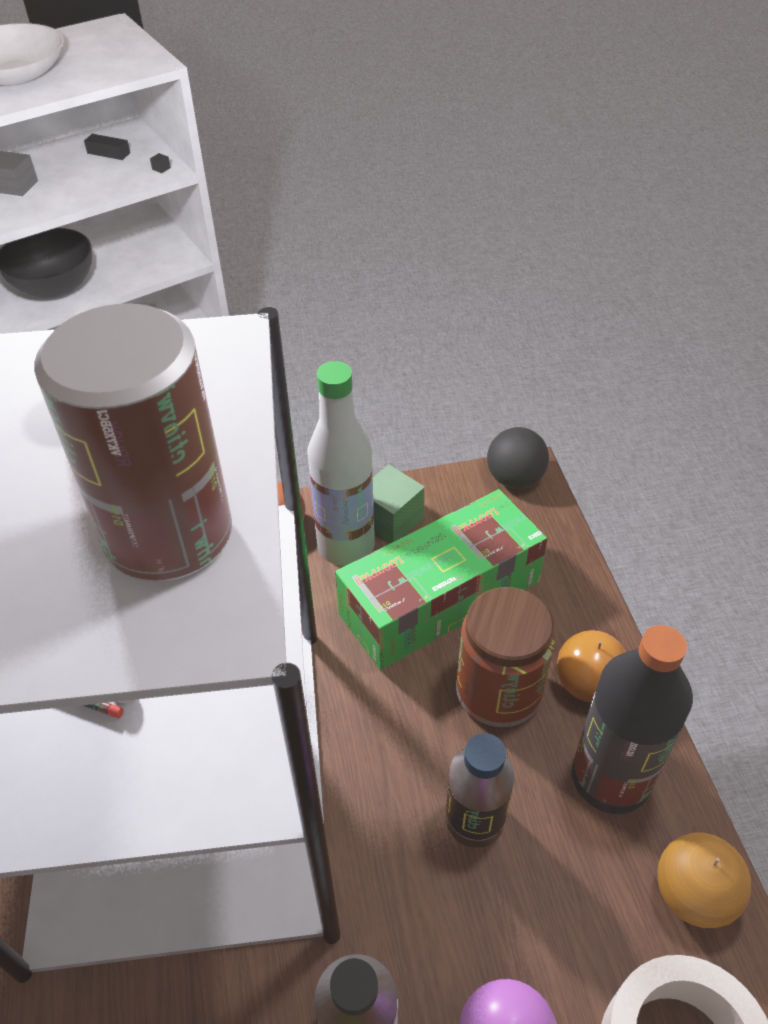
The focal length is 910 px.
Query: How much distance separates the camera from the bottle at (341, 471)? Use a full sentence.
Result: The camera is separated from the bottle at (341, 471) by 83.1cm.
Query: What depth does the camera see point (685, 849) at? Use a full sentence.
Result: Point (685, 849) is at a depth of 68.4cm.
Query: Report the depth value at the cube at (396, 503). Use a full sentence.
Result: The range from the camera to the cube at (396, 503) is 92.5cm.
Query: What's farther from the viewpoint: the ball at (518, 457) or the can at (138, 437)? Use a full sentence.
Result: From the camera's viewpoint, the farther of the ball at (518, 457) and the can at (138, 437) is the ball.
